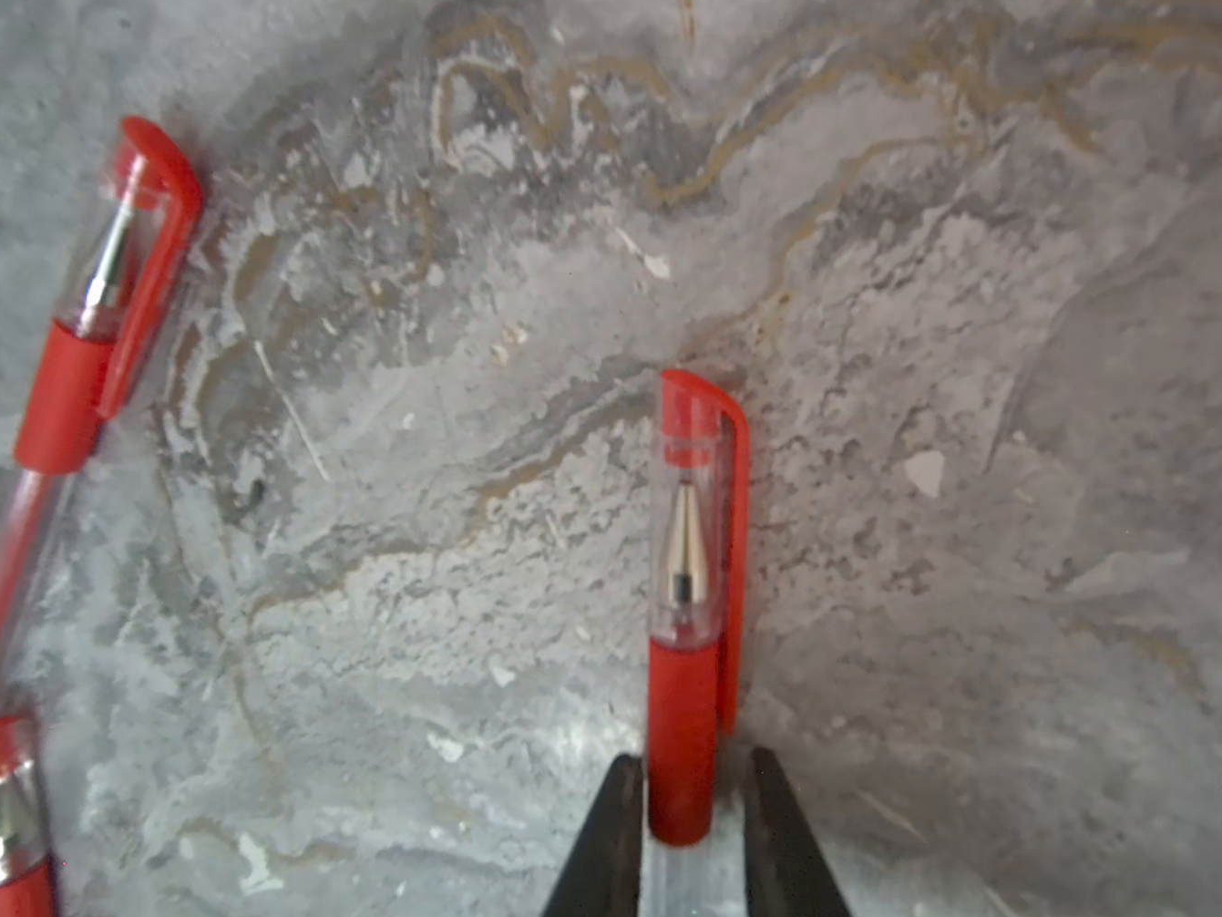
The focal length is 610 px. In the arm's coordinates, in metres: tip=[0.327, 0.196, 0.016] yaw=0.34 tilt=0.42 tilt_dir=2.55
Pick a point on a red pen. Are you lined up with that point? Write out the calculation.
Red pen: pixel (681, 732)
Spot straight below the gripper: (702, 788)
Gap right in the picture ≈ -0.003 m
Gap up in the picture ≈ 0.010 m
Picture right, in the arm's axes = (cos(yaw), sin(yaw)) = (cos(0.34), sin(0.34)) = (0.943, 0.333)
Picture up, in the arm's axes = (-sin(yaw), cos(yaw)) = (-0.333, 0.943)
Move = gap right * picture right + gap up * picture up = -0.003 * (0.943, 0.333) + 0.010 * (-0.333, 0.943) = (-0.006, 0.008) m
Goal = tip + move = (0.327, 0.196) + (-0.006, 0.008) = (0.321, 0.204) m
Distance to move = sqrt((-0.006)^2 + 0.008^2) = 0.010 m
Lined up (within 0.02 m)? 0.010 < 0.02, so yes
